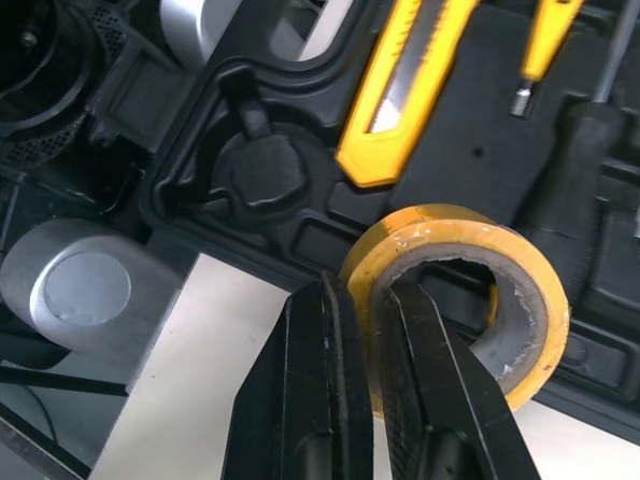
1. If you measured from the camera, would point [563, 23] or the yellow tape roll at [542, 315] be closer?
Should be the yellow tape roll at [542, 315].
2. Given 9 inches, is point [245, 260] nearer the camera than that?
Yes.
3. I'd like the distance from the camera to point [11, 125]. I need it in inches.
Looks like 9.6 inches.
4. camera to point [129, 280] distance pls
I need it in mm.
Depth: 298 millimetres.
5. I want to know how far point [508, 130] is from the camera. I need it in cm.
It's 13.7 centimetres away.
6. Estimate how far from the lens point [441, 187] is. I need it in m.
About 0.135 metres.
